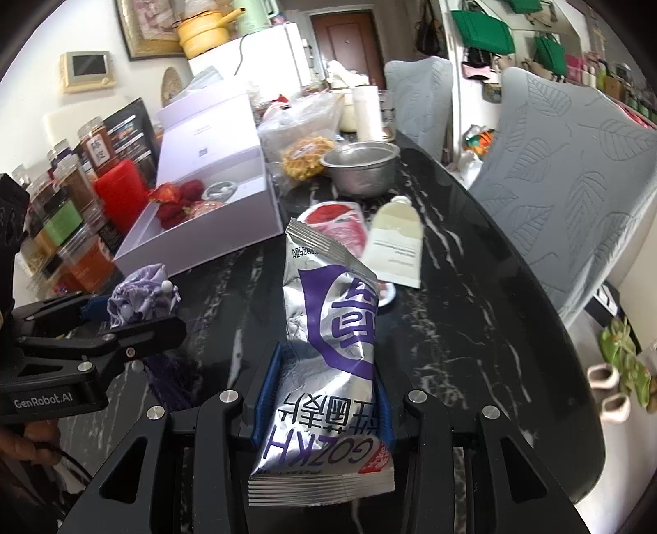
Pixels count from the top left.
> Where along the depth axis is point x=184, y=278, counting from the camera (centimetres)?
Estimated at 27.1 centimetres.
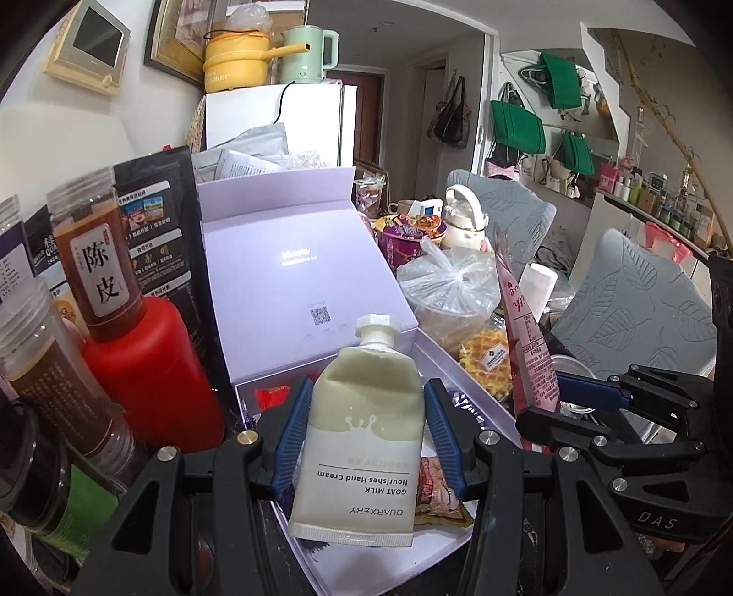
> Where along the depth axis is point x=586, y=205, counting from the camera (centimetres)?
Estimated at 147.2 centimetres.
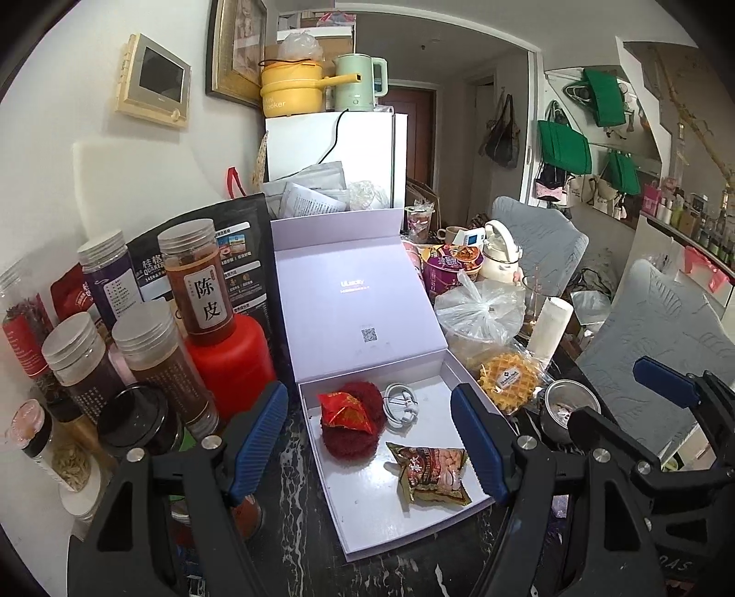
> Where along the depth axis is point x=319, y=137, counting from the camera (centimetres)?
Estimated at 83.3 centimetres.
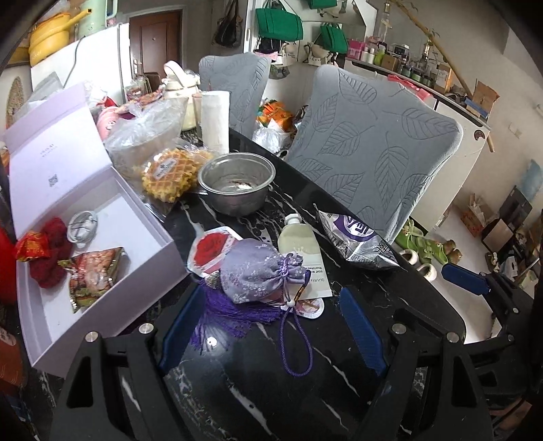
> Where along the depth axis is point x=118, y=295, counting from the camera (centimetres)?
Estimated at 13.9 centimetres.
